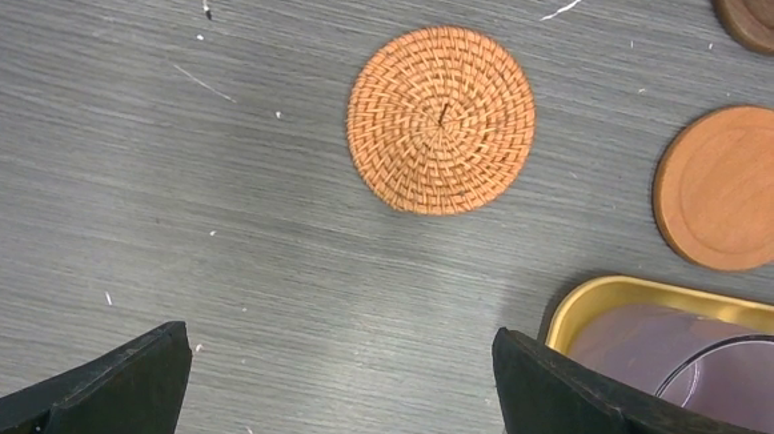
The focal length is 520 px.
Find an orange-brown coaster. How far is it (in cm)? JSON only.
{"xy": [441, 109], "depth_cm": 27.3}
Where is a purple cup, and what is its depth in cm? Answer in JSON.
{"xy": [681, 358], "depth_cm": 21.4}
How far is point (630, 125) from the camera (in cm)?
28.2
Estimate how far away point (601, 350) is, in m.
0.263
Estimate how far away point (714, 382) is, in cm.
27.8
